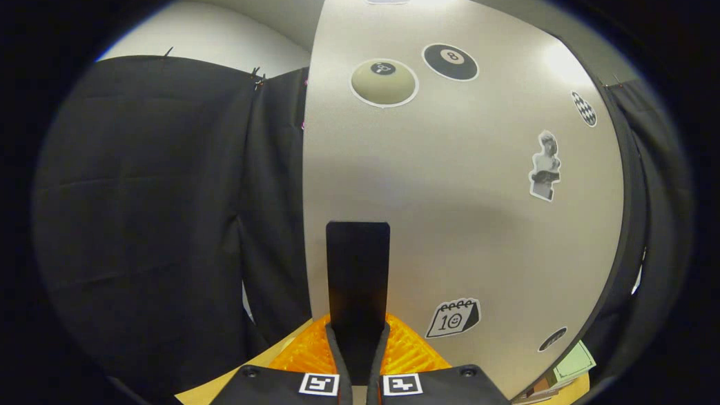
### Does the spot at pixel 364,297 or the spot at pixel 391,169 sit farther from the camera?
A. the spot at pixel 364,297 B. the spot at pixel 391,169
B.

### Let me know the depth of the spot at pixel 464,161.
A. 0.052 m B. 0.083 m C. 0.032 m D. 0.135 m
D.

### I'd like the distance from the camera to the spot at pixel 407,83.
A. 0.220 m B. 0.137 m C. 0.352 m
B.

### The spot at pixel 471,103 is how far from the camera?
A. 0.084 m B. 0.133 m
B.

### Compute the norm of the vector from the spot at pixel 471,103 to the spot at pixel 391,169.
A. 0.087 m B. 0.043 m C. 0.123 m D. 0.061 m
A.

